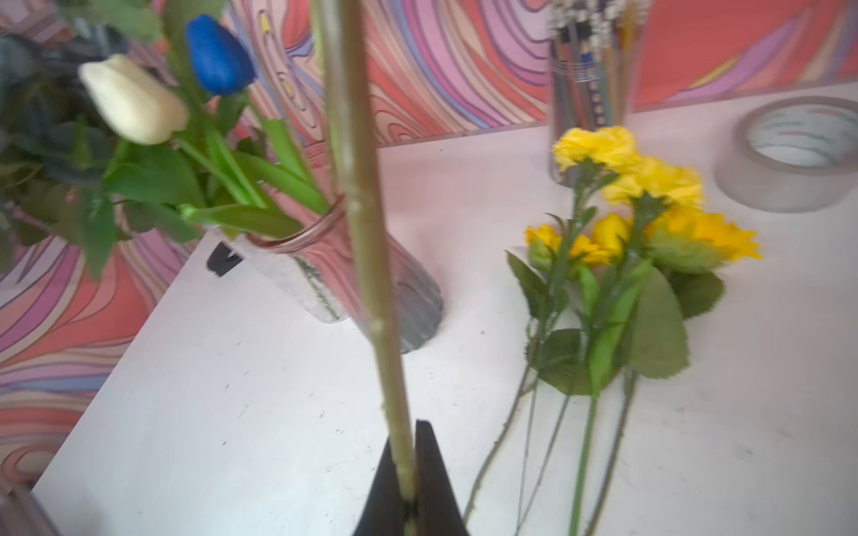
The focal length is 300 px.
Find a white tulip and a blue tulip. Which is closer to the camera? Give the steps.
White tulip: pixel (144, 112), depth ≈ 17.8 cm
Blue tulip: pixel (221, 62), depth ≈ 20.5 cm
Compare the depths: 17.8 < 20.5
Closer: white tulip
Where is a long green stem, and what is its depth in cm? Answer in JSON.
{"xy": [594, 399], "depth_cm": 26.2}
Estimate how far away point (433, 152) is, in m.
0.547
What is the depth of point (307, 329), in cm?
44.2
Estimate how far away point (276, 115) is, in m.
0.687
